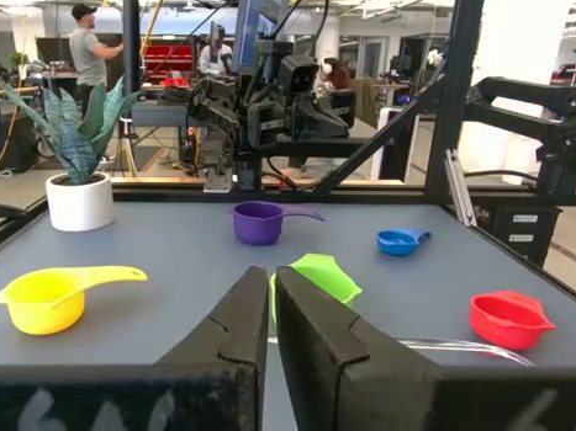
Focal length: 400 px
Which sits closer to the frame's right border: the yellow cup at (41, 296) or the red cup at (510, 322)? The red cup
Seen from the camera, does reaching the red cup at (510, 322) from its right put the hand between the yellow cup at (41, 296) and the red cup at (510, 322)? No
